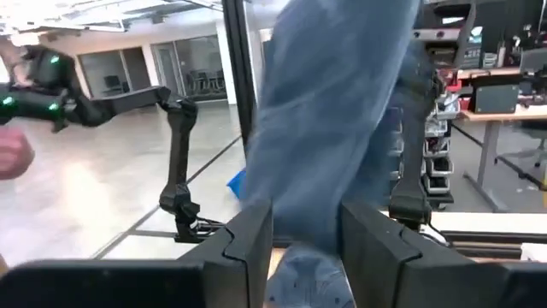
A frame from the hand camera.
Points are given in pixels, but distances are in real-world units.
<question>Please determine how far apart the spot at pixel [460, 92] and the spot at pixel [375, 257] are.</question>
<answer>The actual distance between the spot at pixel [460, 92] and the spot at pixel [375, 257] is close to 2.4 m.</answer>
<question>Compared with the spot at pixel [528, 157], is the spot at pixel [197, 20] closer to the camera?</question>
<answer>No.</answer>
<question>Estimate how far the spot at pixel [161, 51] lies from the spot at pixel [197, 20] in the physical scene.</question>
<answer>The distance from the spot at pixel [197, 20] to the spot at pixel [161, 51] is 0.9 m.</answer>
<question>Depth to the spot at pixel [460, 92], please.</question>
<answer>Looking through the camera, the spot at pixel [460, 92] is about 2.0 m away.</answer>
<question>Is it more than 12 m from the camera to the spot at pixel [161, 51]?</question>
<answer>No.</answer>
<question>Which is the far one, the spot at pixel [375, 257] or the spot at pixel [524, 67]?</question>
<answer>Of the two, the spot at pixel [375, 257] and the spot at pixel [524, 67], the farther is the spot at pixel [524, 67].</answer>
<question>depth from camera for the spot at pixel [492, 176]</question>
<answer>From the lens, the spot at pixel [492, 176] is about 2.5 m away.</answer>
